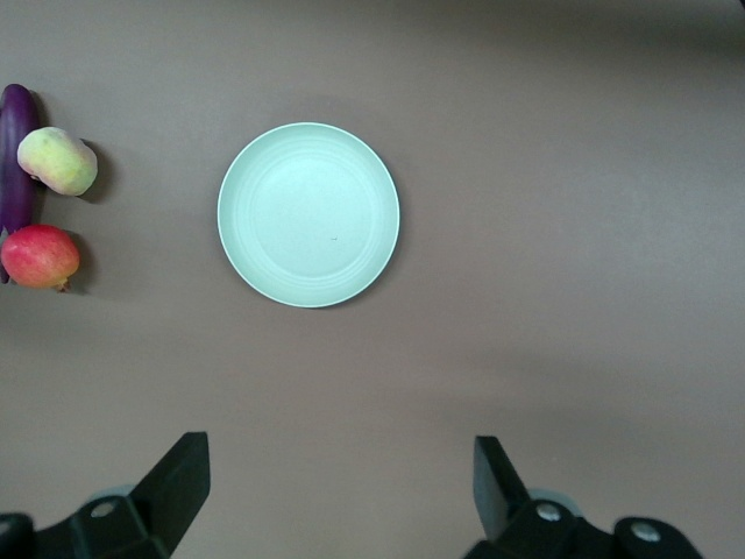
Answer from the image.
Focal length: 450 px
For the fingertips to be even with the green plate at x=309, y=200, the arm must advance 42.7 centimetres.
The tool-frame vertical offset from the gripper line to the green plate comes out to 11.4 centimetres up.
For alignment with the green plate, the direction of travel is left.
